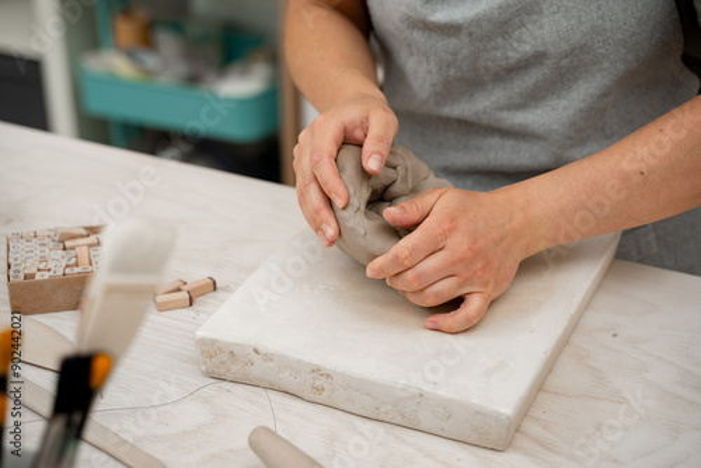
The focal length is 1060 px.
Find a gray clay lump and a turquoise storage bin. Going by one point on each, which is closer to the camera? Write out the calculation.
Gray clay lump: pixel (376, 199), depth ≈ 94.8 cm
Turquoise storage bin: pixel (180, 107), depth ≈ 190.1 cm
Compare the depths: 94.8 < 190.1
Closer: gray clay lump
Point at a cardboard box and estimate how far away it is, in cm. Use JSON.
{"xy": [46, 287], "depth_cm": 90.3}
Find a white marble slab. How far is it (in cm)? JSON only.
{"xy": [390, 341], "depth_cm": 84.7}
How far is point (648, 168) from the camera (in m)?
0.891
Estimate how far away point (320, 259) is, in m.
0.945
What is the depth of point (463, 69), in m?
1.040
